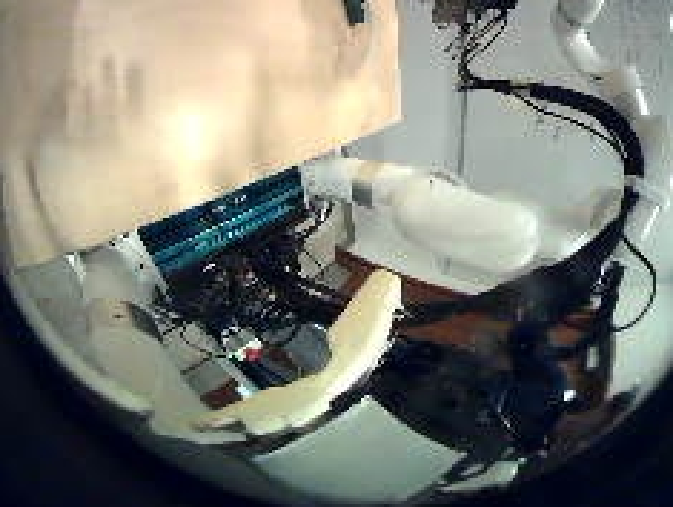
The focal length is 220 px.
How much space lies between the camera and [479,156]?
0.929 meters

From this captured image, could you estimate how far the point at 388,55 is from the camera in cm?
42.5

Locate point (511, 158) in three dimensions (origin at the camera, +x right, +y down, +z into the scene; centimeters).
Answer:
(88.9, -35.9, 84.1)

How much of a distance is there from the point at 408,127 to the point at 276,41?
3.443 feet

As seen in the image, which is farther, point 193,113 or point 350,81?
point 350,81

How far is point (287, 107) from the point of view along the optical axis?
30.2cm

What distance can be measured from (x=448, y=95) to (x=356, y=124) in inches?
29.97

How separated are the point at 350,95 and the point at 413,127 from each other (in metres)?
0.821

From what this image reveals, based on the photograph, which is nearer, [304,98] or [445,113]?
[304,98]

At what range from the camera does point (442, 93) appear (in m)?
0.802

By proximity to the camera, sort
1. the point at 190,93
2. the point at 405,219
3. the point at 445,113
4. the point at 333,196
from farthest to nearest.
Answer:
the point at 445,113
the point at 333,196
the point at 405,219
the point at 190,93

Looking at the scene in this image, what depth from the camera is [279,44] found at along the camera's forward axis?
0.220 m

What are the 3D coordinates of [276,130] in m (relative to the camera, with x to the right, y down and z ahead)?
(-0.105, -0.186, 0.312)

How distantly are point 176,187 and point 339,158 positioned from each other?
0.313 meters

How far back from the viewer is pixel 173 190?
0.251m

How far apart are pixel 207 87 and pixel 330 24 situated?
28.3cm

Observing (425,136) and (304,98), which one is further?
(425,136)

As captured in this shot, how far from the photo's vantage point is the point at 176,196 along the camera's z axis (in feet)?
0.845

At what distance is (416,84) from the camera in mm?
840

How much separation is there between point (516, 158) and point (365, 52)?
3.208ft

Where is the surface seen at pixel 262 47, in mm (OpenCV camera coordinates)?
(-126, -273, 208)

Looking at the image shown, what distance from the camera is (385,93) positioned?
497 mm

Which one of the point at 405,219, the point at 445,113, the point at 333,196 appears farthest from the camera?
the point at 445,113
